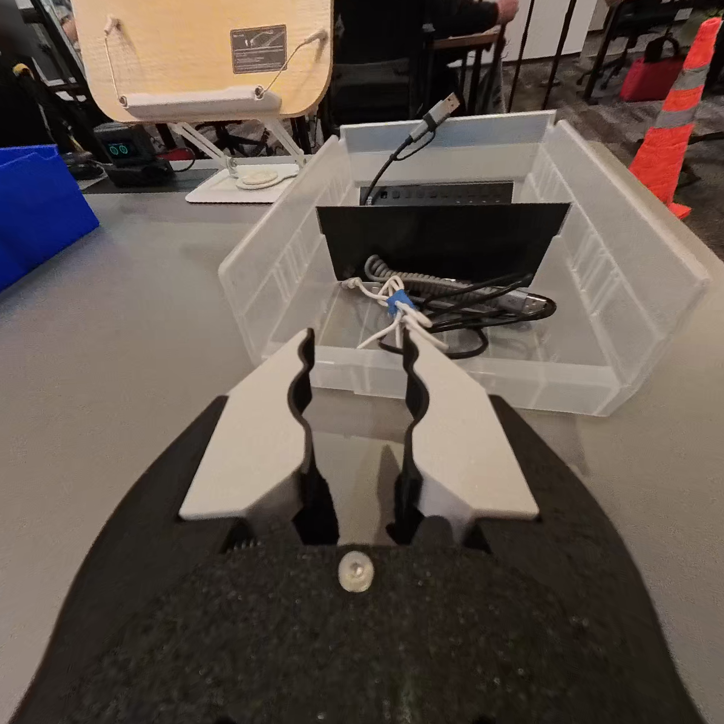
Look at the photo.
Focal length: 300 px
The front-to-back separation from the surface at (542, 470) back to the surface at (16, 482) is 13 centimeters.
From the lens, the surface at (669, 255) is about 13 centimeters away.
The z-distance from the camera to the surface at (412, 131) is 31 centimeters.
